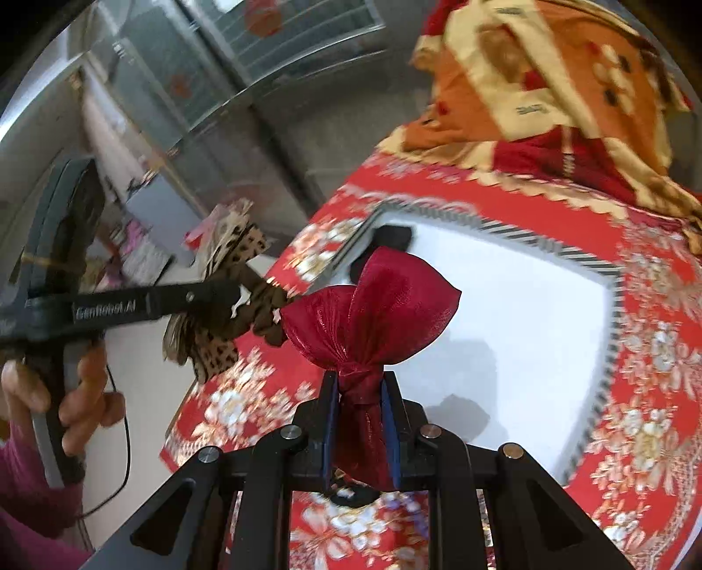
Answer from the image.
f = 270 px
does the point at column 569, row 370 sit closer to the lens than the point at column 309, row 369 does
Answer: yes
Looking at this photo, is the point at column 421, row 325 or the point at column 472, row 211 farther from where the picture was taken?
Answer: point at column 472, row 211
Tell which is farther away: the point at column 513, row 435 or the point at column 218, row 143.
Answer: point at column 218, row 143
